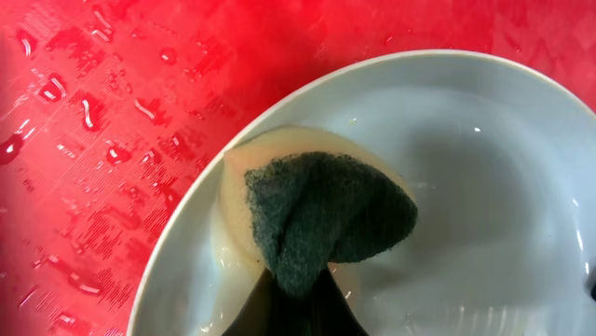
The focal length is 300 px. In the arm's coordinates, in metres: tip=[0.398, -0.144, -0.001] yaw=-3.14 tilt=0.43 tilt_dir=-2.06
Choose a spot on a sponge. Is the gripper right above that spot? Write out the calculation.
Sponge: pixel (286, 208)
Going straight down, the gripper lands at: (295, 275)
Error right in the picture ≈ -0.005 m
Error up in the picture ≈ 0.023 m
Picture right, in the arm's axes = (cos(yaw), sin(yaw)) = (cos(-3.14), sin(-3.14)) = (-1.000, -0.002)
Picture up, in the arm's axes = (-sin(yaw), cos(yaw)) = (0.002, -1.000)
Move = error right × picture right + error up × picture up = -0.005 × (-1.000, -0.002) + 0.023 × (0.002, -1.000) = (0.005, -0.023) m
Target = tip + move = (0.398, -0.144) + (0.005, -0.023) = (0.403, -0.167) m
Length of the move = √(0.005² + (-0.023)²) = 0.024 m
Lined up (within 0.02 m)? 0.024 ≥ 0.02, so no
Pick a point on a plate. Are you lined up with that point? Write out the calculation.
Plate: pixel (480, 130)
Going straight down, the gripper lands at: (295, 275)
Error right in the picture ≈ 0.068 m
Error up in the picture ≈ 0.047 m
Picture right, in the arm's axes = (cos(yaw), sin(yaw)) = (cos(-3.14), sin(-3.14)) = (-1.000, -0.002)
Picture up, in the arm's axes = (-sin(yaw), cos(yaw)) = (0.002, -1.000)
Move = error right × picture right + error up × picture up = 0.068 × (-1.000, -0.002) + 0.047 × (0.002, -1.000) = (-0.068, -0.047) m
Target = tip + move = (0.398, -0.144) + (-0.068, -0.047) = (0.330, -0.191) m
Length of the move = √((-0.068)² + (-0.047)²) = 0.083 m
Lined up (within 0.02 m)? 0.083 ≥ 0.02, so no
